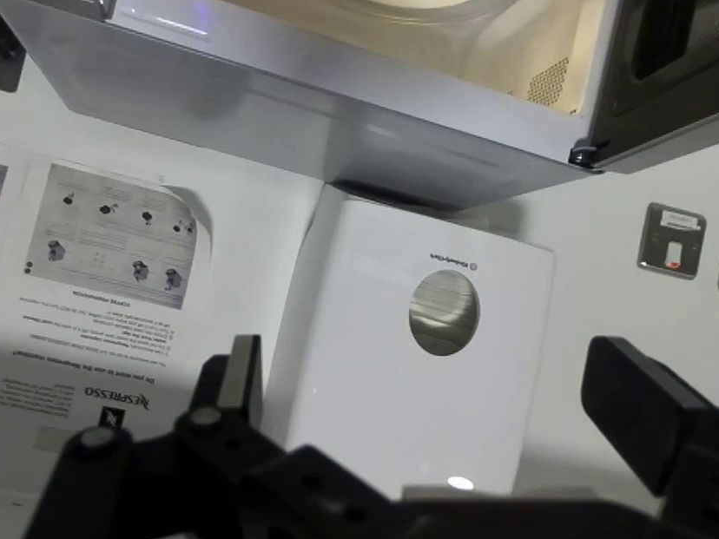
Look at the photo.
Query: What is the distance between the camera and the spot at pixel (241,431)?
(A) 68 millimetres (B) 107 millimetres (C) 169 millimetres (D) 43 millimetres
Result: B
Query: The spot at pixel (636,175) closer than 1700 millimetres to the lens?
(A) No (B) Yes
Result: B
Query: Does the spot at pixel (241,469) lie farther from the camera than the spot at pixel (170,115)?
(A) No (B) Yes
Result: A
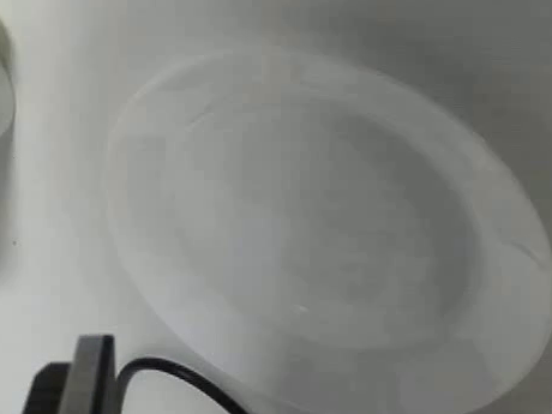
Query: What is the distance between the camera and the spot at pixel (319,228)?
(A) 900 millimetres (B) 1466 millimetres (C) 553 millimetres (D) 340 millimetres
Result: D
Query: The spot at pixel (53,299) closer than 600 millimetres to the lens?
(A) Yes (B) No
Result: A
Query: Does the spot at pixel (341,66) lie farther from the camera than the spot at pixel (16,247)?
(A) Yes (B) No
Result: B
